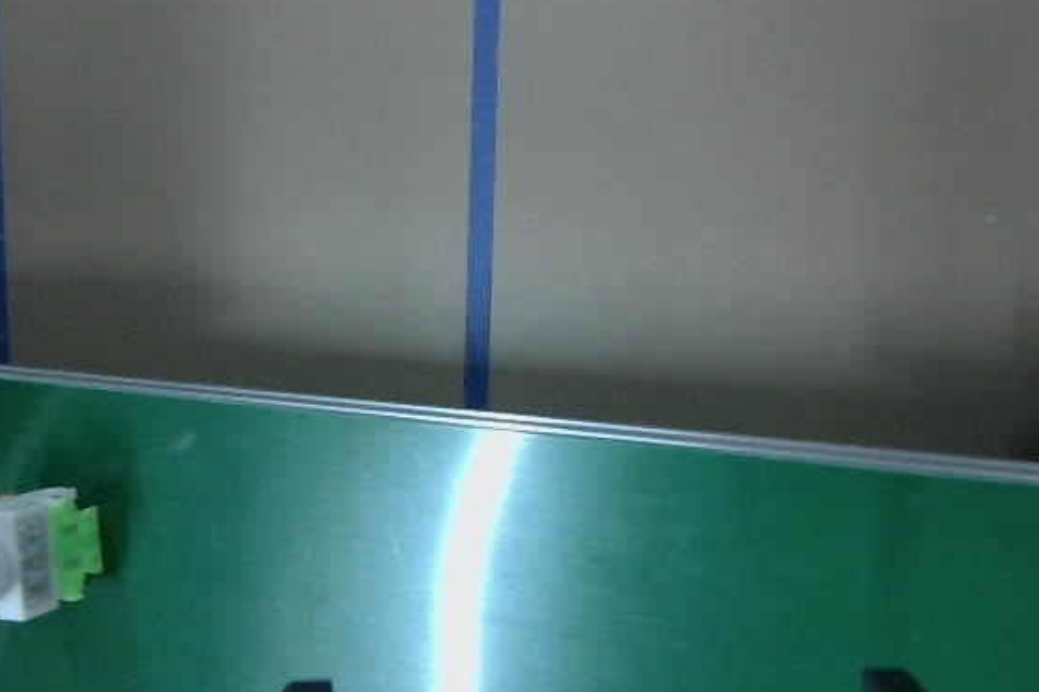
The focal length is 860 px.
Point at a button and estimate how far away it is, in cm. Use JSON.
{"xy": [12, 557], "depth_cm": 28.2}
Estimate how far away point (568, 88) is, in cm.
30.4
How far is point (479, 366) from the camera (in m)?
0.325
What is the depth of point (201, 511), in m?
0.295
